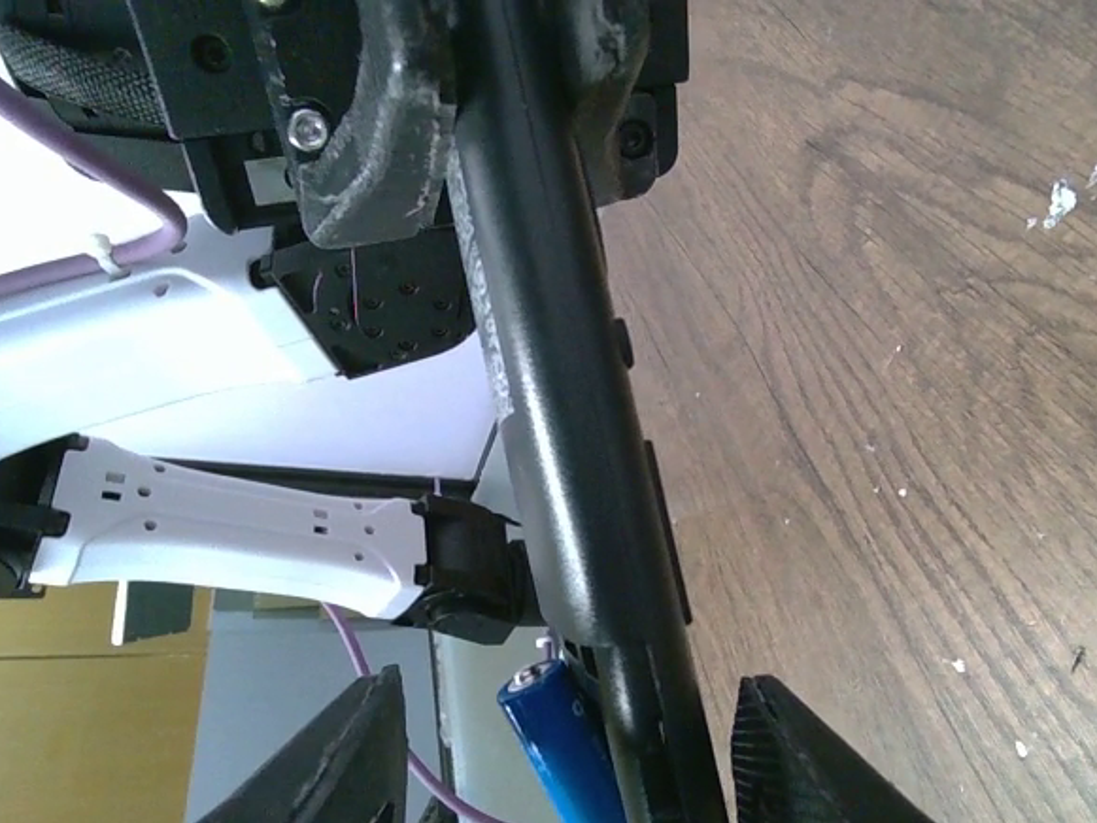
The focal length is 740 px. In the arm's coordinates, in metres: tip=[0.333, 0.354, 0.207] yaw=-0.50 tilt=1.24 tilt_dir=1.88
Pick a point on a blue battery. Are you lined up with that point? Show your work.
Blue battery: pixel (556, 722)
Going straight down, the gripper lands at: (595, 718)
Error right in the image ≈ 0.004 m
Error up in the image ≈ 0.000 m
Image right, in the arm's axes = (cos(yaw), sin(yaw)) = (cos(-0.50), sin(-0.50)) = (0.878, -0.479)
Image up, in the arm's axes = (-sin(yaw), cos(yaw)) = (0.479, 0.878)
Move = error right × image right + error up × image up = 0.004 × (0.878, -0.479) + 0.000 × (0.479, 0.878) = (0.004, -0.002) m
New position = tip + move = (0.333, 0.354) + (0.004, -0.002) = (0.337, 0.352) m
Distance to move = √(0.004² + (-0.002)²) = 0.004 m
Lined up (within 0.02 m)? 0.004 < 0.02, so yes
